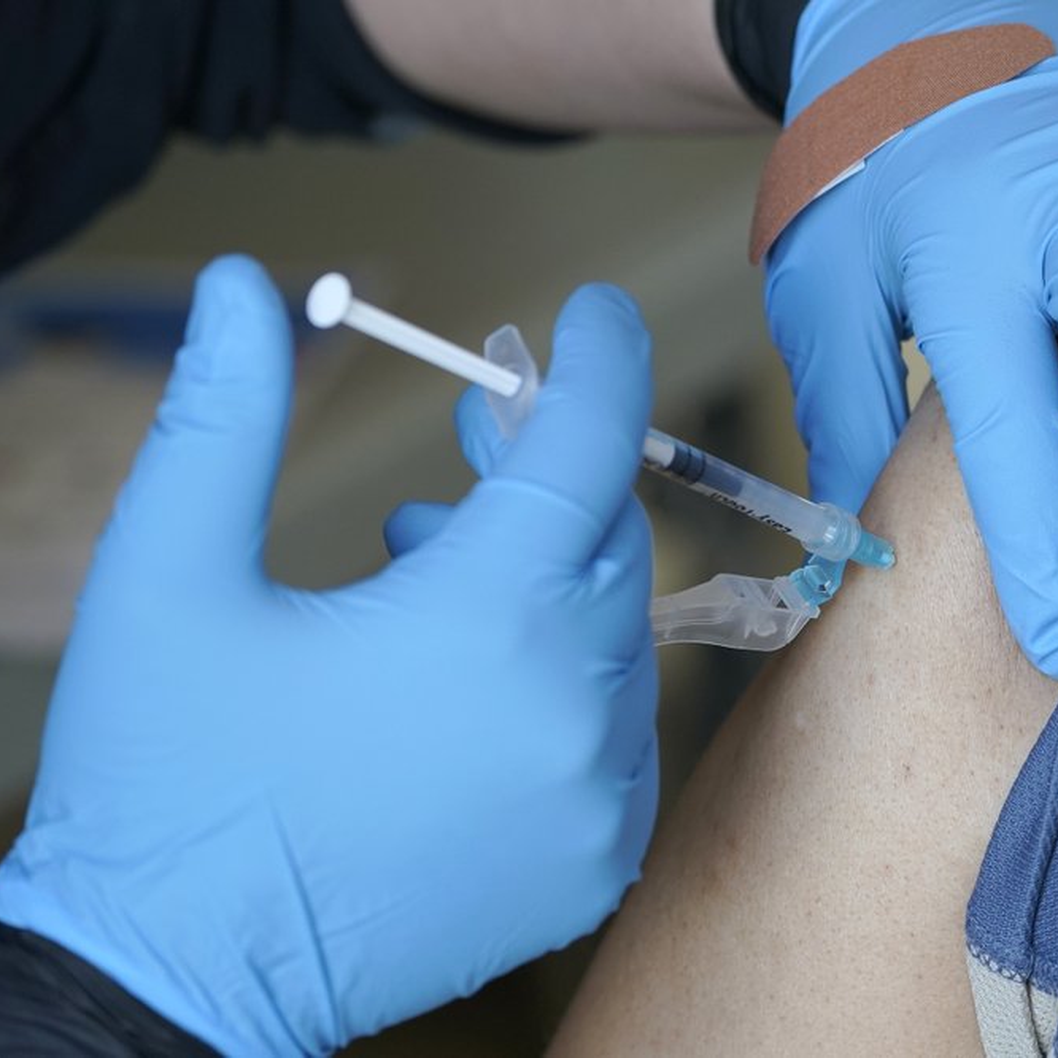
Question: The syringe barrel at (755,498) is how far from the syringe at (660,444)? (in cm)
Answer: 2.1

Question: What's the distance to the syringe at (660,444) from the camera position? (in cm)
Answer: 41.6

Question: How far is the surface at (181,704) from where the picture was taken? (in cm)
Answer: 37.3

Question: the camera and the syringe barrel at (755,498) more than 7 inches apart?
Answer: yes

